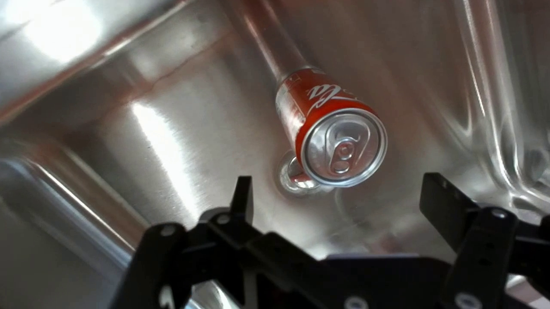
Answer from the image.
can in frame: yes
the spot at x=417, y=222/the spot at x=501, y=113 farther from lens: the spot at x=417, y=222
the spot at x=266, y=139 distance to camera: 29cm
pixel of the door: not visible
